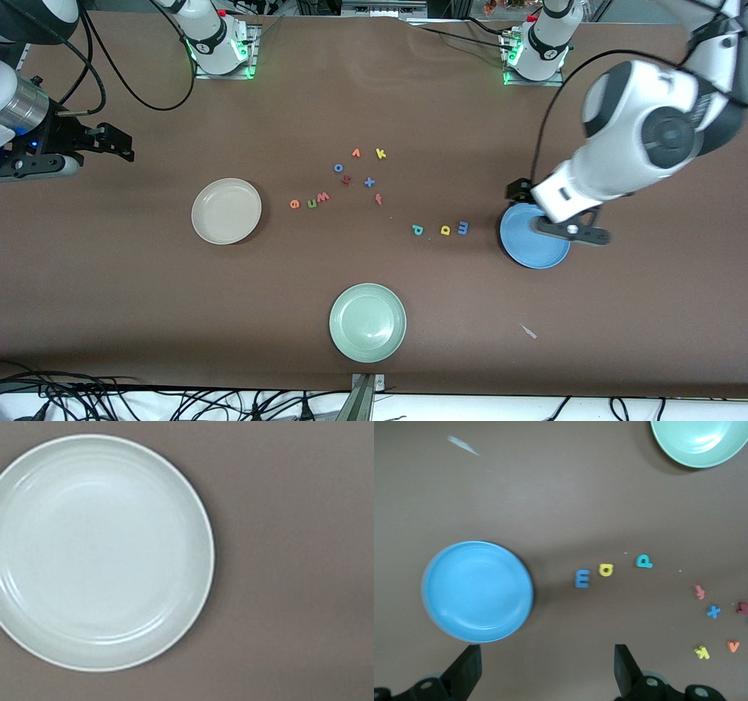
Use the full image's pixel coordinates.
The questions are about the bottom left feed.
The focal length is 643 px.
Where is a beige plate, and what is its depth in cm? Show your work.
Pixel: (95, 554)
Endpoints: (93, 435), (93, 671)
Size in the image = 671 − 435 = 236 px
True size ≈ 20.2 cm
Depth = focal length × true size ÷ size in the image = 643 × 20.2 ÷ 236 = 55.0 cm
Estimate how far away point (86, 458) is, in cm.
52.8
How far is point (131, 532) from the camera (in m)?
0.543
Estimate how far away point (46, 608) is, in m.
0.557
